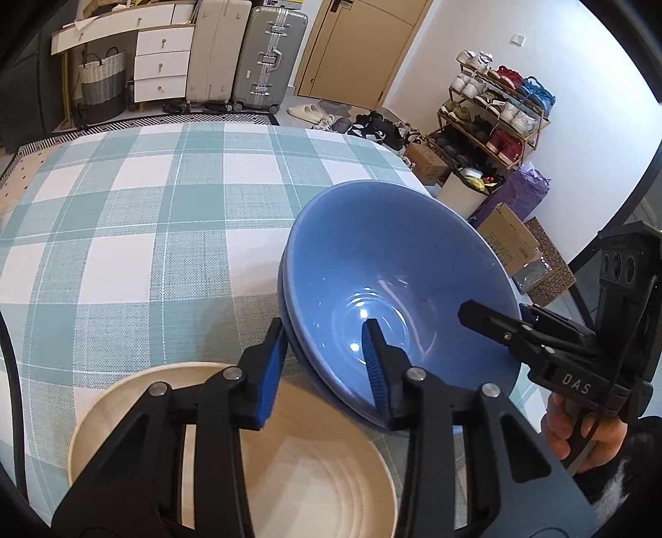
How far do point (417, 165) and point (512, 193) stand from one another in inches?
29.06

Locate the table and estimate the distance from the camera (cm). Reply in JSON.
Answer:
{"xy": [124, 215], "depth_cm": 23.1}

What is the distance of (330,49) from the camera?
1878 millimetres

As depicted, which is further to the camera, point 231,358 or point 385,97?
point 385,97

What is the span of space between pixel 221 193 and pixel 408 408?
1.037ft

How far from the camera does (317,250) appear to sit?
0.17 metres

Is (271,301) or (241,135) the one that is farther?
(241,135)

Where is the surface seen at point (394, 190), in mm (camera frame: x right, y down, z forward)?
(57, -54, 193)

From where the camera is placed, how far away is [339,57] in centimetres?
197.5

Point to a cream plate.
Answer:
(290, 476)

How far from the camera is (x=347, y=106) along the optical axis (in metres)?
2.50

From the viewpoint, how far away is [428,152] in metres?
1.71

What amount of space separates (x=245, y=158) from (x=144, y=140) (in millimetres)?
200

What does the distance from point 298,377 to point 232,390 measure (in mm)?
141

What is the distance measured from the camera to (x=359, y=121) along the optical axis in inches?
78.12

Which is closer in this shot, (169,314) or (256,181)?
(169,314)

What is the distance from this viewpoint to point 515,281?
4.739 ft

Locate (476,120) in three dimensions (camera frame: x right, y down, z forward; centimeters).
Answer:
(119.7, -108.4, 149.5)

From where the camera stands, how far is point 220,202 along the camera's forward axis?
0.29 meters
